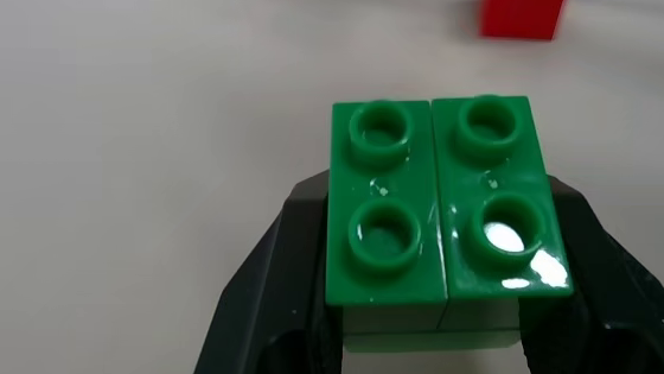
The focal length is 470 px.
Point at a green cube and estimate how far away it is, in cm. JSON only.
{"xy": [385, 273], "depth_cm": 6.3}
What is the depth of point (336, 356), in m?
0.072
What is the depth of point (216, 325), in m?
0.061
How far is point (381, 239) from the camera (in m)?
0.067
